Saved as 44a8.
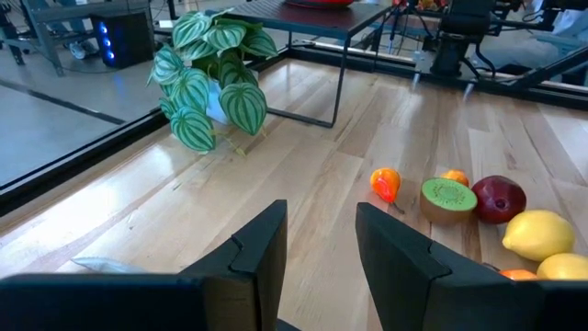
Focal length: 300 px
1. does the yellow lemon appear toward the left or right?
Right
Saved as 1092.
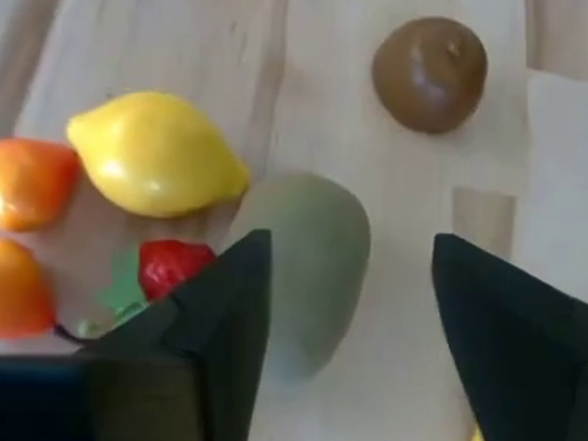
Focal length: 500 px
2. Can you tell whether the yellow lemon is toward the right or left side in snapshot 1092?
Left
